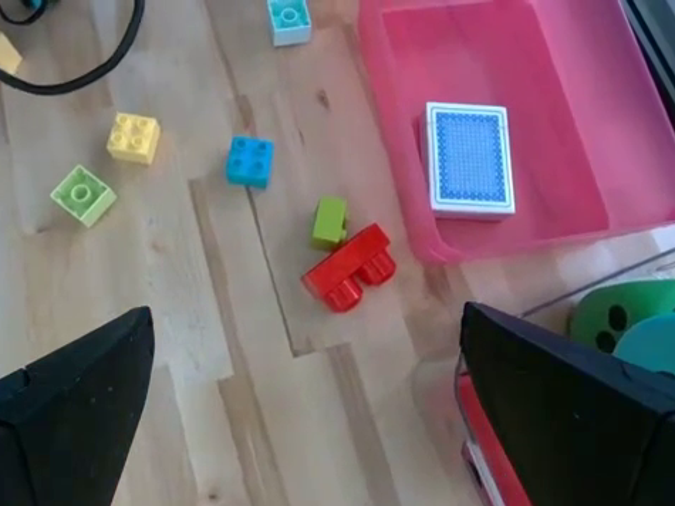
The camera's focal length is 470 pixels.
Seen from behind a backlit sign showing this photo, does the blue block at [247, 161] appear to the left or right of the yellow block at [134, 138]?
left

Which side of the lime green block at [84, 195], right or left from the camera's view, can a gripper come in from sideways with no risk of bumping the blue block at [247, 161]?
left

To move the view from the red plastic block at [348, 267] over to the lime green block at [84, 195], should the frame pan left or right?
left

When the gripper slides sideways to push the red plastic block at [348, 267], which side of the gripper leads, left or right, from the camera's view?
right

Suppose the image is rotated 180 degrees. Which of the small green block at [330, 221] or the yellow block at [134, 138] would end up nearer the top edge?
the small green block

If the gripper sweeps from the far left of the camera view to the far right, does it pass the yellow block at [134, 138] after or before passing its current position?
before

